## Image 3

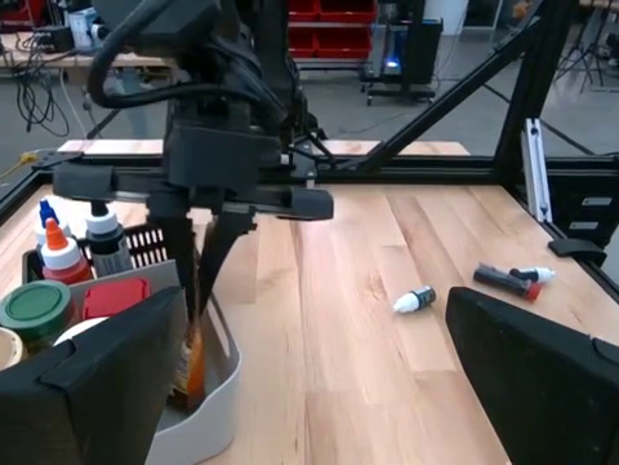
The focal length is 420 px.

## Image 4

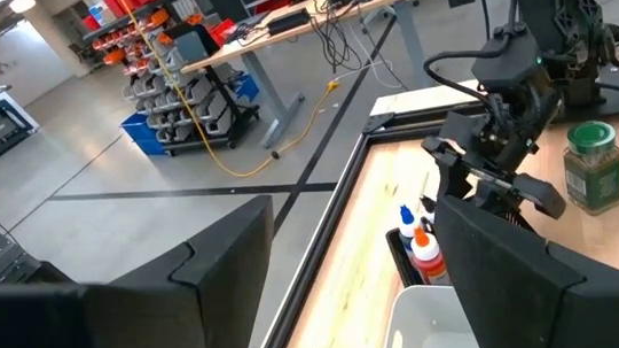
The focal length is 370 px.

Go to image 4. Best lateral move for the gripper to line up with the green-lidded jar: right.
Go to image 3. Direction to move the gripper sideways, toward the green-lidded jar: left.
